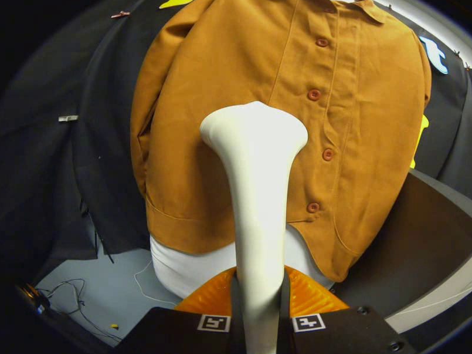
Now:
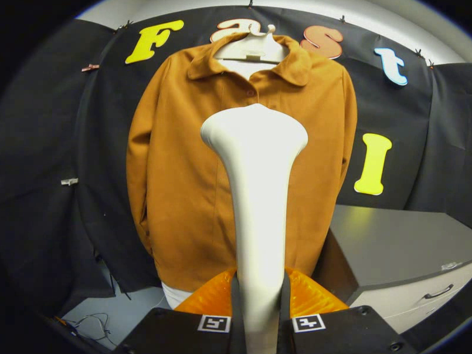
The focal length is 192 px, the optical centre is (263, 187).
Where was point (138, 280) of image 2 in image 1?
[124, 239]
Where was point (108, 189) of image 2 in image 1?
[108, 129]
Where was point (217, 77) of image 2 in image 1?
out of view
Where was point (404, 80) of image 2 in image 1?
[445, 70]
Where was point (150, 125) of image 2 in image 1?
[195, 18]
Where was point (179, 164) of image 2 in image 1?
[224, 54]
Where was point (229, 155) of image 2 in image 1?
moved
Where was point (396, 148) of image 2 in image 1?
[431, 128]
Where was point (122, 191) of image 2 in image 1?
[124, 129]
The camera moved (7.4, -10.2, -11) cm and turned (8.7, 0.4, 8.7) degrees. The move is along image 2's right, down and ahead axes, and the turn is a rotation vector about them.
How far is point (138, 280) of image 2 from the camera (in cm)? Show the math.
In image 1: (124, 239)
Lens distortion: too large to triangulate
Estimated depth ~ 97.7 cm
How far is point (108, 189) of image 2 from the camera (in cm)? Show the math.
In image 1: (108, 129)
Lens distortion: too large to triangulate
Estimated depth ~ 69.7 cm
